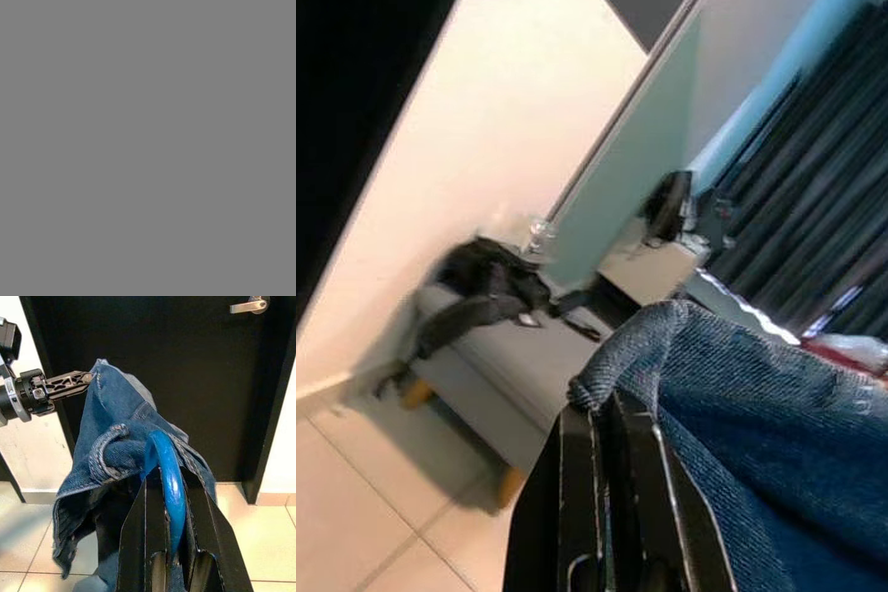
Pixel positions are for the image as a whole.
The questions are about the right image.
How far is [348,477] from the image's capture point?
100.4 centimetres

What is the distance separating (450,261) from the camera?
3.629 ft

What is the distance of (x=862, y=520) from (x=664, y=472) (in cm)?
8.9

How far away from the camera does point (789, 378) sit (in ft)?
0.43

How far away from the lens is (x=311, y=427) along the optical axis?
103.6 cm

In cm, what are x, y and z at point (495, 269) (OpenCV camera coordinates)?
(-21.0, -5.9, 110.3)

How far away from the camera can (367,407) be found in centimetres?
117.4

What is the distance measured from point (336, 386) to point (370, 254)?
1.173ft

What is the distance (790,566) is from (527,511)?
3.63 inches

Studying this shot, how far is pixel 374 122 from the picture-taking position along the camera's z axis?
2.337 ft

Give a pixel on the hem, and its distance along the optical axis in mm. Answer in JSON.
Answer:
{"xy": [661, 335], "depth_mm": 118}

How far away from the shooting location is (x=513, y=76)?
891 mm

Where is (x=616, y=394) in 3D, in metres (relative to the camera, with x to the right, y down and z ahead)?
(0.004, 0.019, 0.097)

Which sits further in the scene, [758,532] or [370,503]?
[370,503]

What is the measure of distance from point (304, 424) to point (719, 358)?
1125mm

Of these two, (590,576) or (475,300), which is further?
(475,300)

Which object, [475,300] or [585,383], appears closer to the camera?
[585,383]

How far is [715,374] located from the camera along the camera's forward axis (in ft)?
0.43
